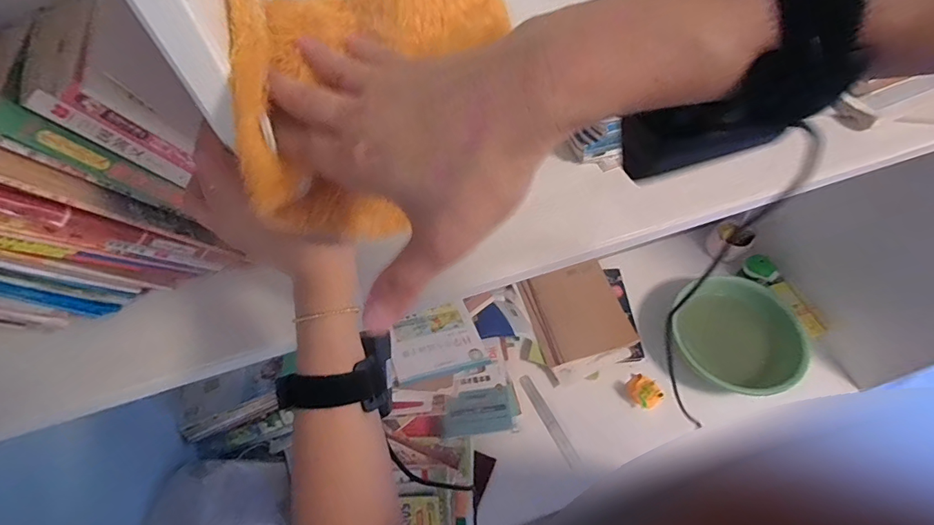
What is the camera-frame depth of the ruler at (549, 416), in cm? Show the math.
Edges: (522, 376), (578, 468)
Real size parallel to the image plane ~ 24.8 cm
Size in the image = sqrt((578 - 522)**2 + (468 - 376)**2) = 108 px
Focal length ~ 430 px
Distance from the camera = focal length * real size / size in the image = 430 * 24.8 / 108 = 98.7 cm
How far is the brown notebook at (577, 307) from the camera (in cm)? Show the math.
Edges: (561, 269), (594, 356)
Real size parallel to the image plane ~ 22.9 cm
Size in the image = sqrt((594 - 561)**2 + (356 - 269)**2) = 93 px
Distance from the camera = focal length * real size / size in the image = 430 * 22.9 / 93 = 105.9 cm
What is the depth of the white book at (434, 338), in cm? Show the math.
Edges: (393, 377), (487, 350)
Real size parallel to the image plane ~ 19.4 cm
Size in the image = sqrt((487 - 393)**2 + (377 - 350)**2) = 98 px
Distance from the camera = focal length * real size / size in the image = 430 * 19.4 / 98 = 85.1 cm
